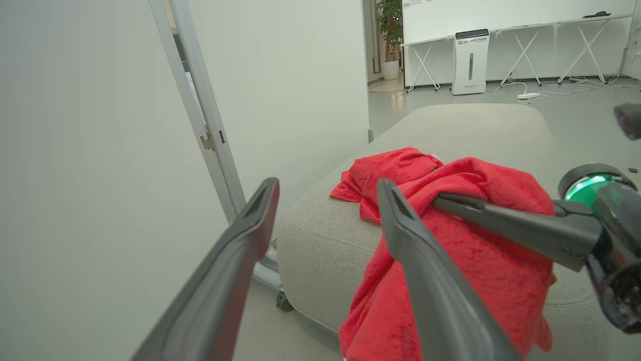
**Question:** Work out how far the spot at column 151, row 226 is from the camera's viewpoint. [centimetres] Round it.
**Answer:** 52 cm

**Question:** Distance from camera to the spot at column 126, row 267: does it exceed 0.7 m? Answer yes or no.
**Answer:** No

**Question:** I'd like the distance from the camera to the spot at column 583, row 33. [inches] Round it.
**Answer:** 88 in

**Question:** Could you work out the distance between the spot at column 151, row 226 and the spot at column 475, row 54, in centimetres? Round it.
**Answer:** 299 cm

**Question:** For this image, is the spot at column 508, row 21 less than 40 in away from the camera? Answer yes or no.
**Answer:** No

